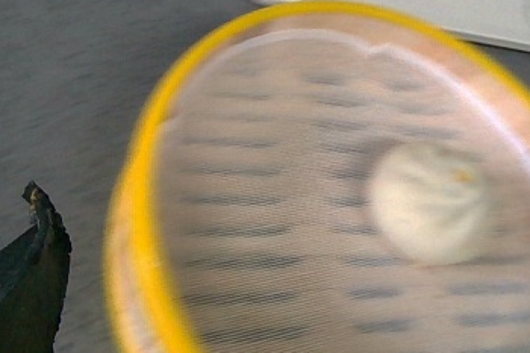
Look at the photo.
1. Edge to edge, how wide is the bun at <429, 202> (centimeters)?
5.3
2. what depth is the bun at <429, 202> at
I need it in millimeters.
257
